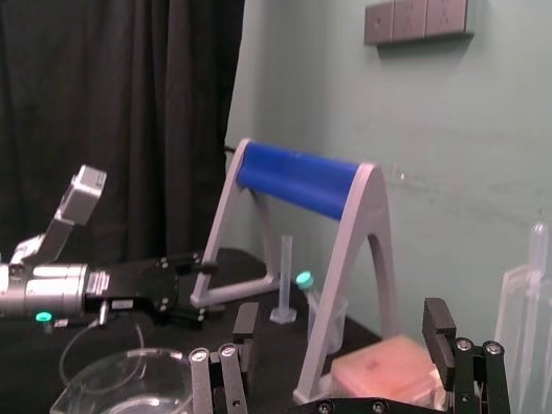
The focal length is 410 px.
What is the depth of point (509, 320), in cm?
40.4
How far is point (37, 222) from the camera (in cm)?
115.3
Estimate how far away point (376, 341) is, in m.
0.604
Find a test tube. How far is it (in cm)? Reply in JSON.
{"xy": [283, 314], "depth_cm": 65.3}
